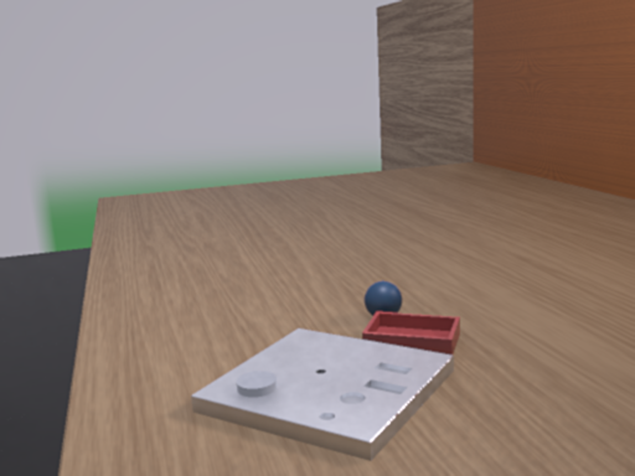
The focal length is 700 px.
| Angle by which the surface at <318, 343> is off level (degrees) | 0 |
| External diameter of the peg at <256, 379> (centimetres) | 3.2 |
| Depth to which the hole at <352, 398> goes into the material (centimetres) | 0.3 |
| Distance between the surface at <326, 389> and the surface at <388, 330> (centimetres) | 15.9 |
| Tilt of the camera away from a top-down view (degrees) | 76 |
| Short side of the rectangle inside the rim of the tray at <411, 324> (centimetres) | 5.1 |
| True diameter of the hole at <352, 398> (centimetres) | 1.9 |
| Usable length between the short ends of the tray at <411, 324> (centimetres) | 7.5 |
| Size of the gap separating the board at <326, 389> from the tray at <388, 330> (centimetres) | 0.7 |
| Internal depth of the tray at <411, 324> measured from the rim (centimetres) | 1.4 |
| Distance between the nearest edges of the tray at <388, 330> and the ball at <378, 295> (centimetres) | 0.9 |
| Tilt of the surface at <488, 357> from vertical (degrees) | 90 |
